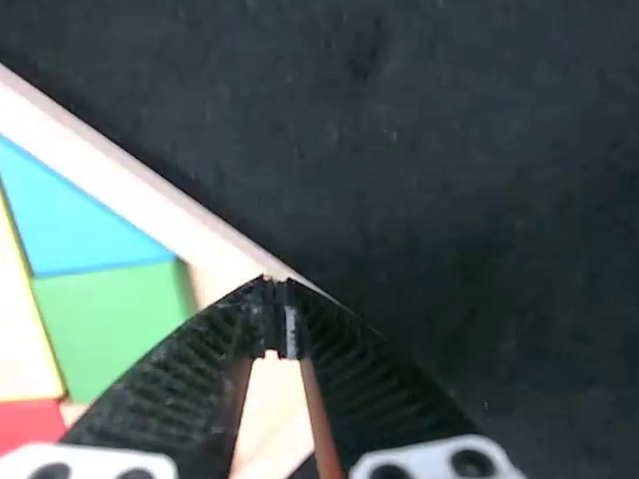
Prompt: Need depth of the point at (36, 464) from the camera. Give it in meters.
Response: I'd estimate 0.075 m.

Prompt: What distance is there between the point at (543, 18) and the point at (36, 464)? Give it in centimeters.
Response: Looks like 12.6 cm.

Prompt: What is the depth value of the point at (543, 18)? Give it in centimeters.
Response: 11.3 cm from the camera.

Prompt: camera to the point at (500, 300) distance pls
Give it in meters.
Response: The depth is 0.136 m.

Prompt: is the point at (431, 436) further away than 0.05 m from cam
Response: Yes.

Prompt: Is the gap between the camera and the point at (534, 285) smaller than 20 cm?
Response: Yes.

